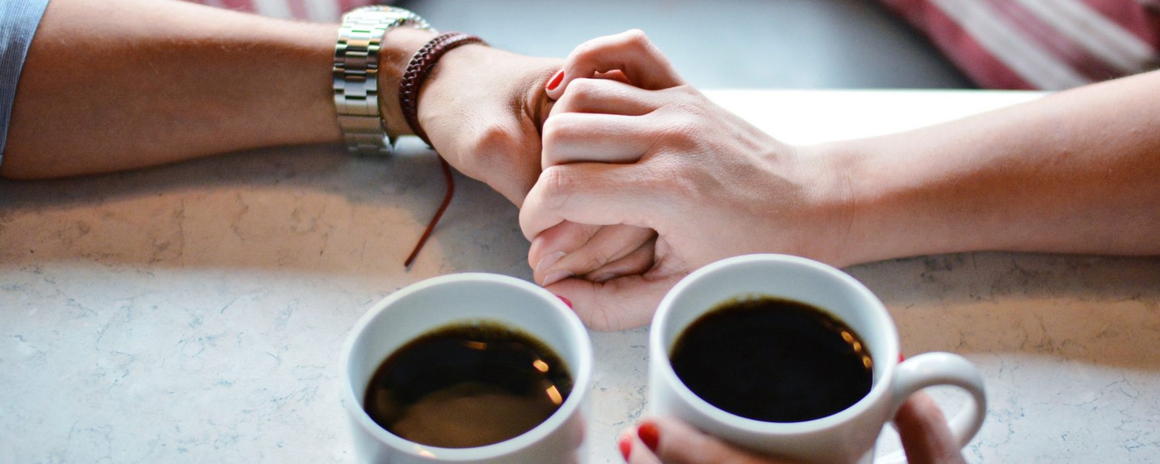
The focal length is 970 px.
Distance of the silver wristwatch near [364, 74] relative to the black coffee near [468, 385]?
about 211 mm

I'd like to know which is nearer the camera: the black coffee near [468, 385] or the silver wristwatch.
the black coffee

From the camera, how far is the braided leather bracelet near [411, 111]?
about 450 mm

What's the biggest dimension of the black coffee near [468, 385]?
about 62 mm

